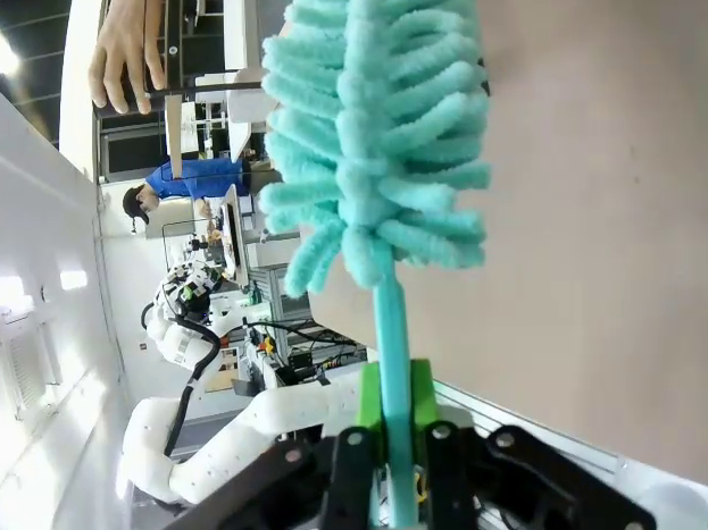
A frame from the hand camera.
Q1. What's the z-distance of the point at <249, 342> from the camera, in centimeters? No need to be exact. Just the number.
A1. 298

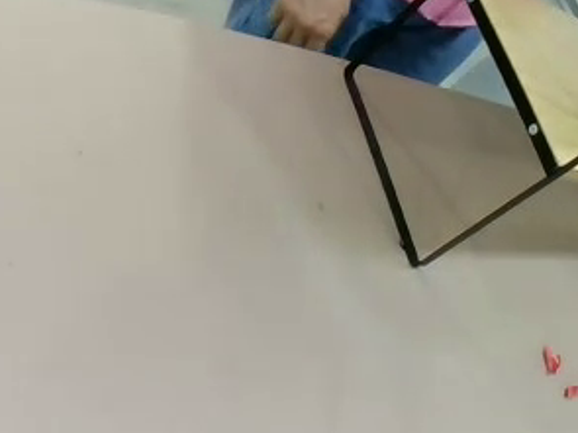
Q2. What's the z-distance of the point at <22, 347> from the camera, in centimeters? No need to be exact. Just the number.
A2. 41

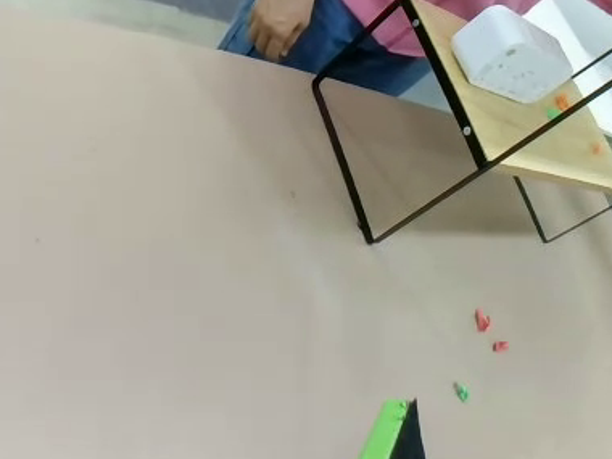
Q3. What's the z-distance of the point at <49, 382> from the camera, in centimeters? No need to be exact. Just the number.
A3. 37

